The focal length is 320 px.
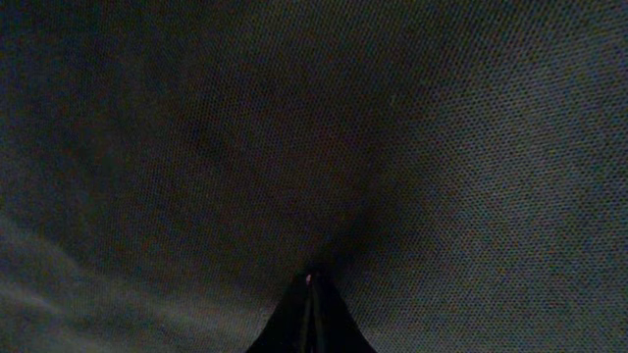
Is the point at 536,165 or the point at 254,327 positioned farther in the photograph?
the point at 254,327

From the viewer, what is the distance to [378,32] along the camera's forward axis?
7.4cm

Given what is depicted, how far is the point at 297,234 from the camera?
0.09 meters

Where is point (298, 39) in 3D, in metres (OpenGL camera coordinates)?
(-0.003, 0.034, -0.079)

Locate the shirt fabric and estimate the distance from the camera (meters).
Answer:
[314, 127], 0.083 meters

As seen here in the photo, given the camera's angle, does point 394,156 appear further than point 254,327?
No

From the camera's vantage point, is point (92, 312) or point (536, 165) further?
point (92, 312)

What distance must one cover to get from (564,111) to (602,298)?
0.152 feet

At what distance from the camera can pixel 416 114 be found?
0.08 metres

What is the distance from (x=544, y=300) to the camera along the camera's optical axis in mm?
79

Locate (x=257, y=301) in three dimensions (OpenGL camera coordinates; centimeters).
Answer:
(-1.7, -4.0, -10.0)

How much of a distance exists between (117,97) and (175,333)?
0.270 feet

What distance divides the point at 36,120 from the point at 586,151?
15.7 centimetres

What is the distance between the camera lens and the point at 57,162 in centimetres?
10.7

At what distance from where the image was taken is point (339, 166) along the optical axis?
0.274 ft

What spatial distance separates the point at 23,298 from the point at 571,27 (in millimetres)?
200

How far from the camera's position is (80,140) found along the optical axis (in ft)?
0.34

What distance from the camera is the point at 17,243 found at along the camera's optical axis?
12.2 centimetres
